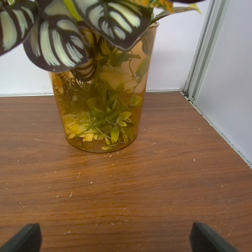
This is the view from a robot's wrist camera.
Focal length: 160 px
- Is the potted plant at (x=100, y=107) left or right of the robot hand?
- Left.
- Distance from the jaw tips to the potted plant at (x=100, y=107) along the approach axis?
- 16.9 cm.
